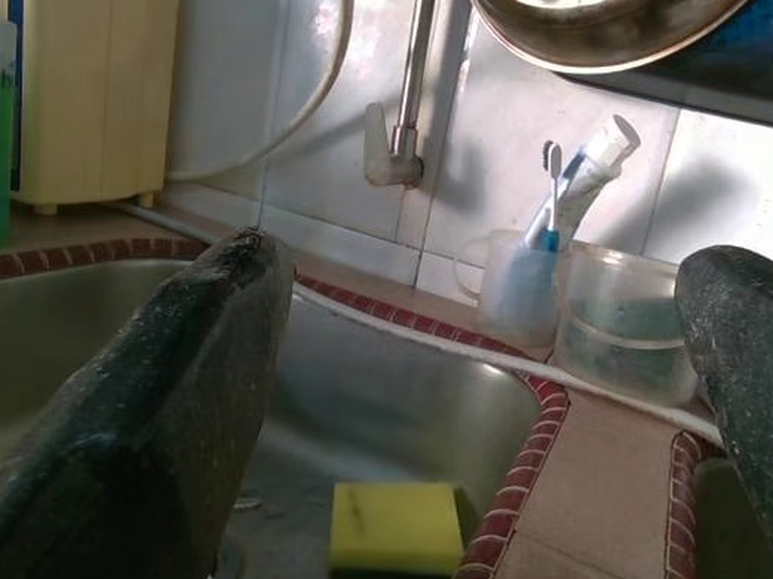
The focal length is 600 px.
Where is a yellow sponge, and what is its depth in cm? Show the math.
Pixel: (399, 527)
Opposite edges: (333, 525), (459, 530)
Apparent size = √((459 − 333)² + (530 − 525)²) = 126 px
Real size ≈ 9.3 cm
Distance = focal length × real size / apparent size = 600 × 9.3 / 126 = 44.3 cm
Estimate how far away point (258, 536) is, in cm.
44.1
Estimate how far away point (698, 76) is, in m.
0.442
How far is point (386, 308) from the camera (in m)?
0.514
